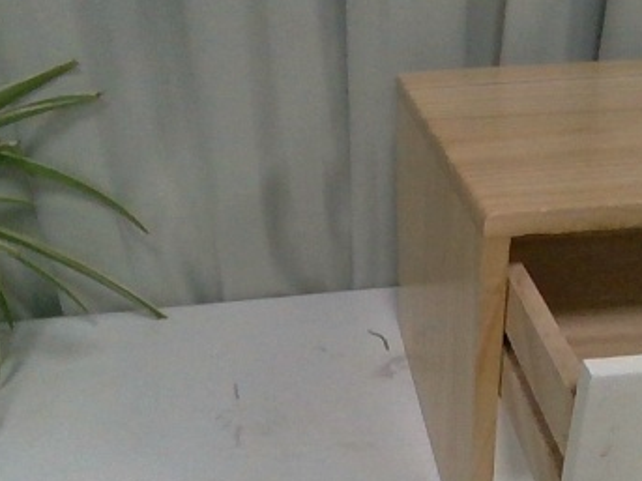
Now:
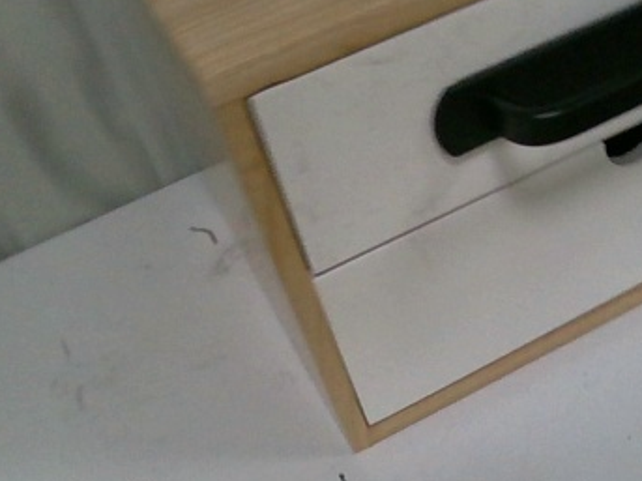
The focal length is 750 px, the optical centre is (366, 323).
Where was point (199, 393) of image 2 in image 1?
[341, 468]
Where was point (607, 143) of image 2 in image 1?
out of view
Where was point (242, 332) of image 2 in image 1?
[392, 430]
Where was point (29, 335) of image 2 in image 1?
[208, 371]
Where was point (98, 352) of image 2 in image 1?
[263, 404]
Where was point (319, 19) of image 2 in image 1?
[584, 198]
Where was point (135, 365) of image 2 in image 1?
[292, 426]
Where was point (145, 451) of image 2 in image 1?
out of view
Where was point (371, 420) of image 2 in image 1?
out of view
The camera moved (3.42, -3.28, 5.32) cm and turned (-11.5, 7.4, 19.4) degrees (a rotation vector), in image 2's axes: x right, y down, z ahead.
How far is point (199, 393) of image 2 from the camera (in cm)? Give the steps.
Same point in image 1: (341, 468)
Lens distortion: small
Corrected for the turn = (341, 468) rotated by (11.5, -7.4, -19.4) degrees = (270, 335)
Parallax in x = 270 - 199 = 71 px
Pixels from centre = 270 - 366 = -96 px
Depth = (focal length * move right - pixels from centre * move ahead) / parallax = (750 * 3.42 - (-96) * 5.32) / 71 = (2565 - (-510.72)) / 71 = 3075.72 / 71 = 43.3 cm
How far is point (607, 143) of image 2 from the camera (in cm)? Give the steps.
Same point in image 1: out of view, so can't triangulate
Estimated depth ~ 32.1 cm
